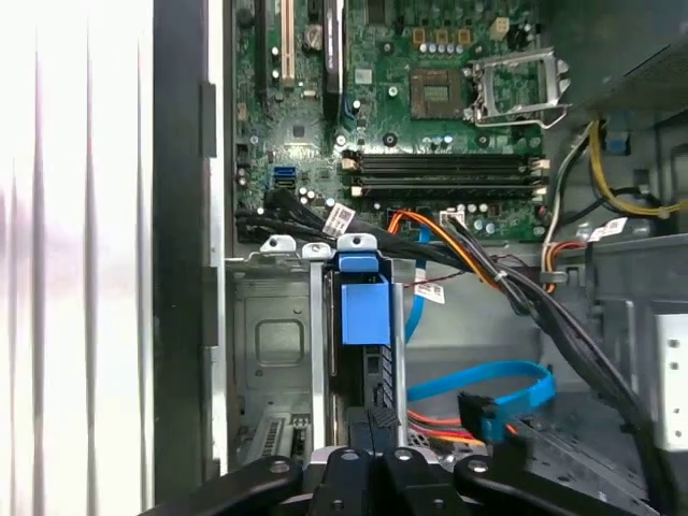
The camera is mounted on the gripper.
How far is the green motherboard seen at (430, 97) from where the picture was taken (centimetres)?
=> Around 33.7 cm.
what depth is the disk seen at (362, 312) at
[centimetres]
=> The disk seen at (362, 312) sits about 18.4 cm away.
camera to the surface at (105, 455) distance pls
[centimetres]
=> Looks like 32.5 cm.
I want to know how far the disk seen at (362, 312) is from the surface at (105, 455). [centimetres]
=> About 26.9 cm apart.
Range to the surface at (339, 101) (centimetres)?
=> About 27.5 cm from the camera.
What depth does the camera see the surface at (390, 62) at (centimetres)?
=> About 33.7 cm.
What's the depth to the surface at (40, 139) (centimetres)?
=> Around 33.5 cm.
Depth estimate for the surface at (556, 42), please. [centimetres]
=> The depth is 33.5 cm.
